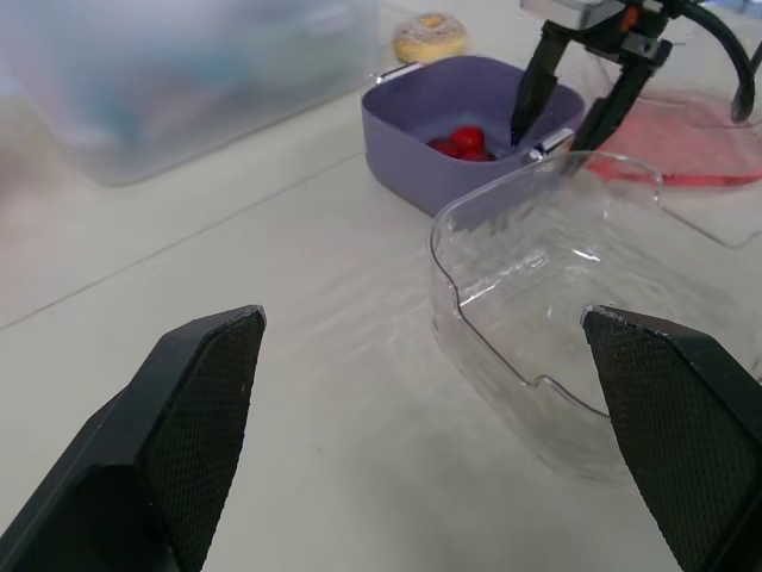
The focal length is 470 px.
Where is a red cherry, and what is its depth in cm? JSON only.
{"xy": [469, 137], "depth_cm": 38.2}
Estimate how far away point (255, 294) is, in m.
0.310
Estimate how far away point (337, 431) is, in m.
0.240
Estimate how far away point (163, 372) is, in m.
0.067
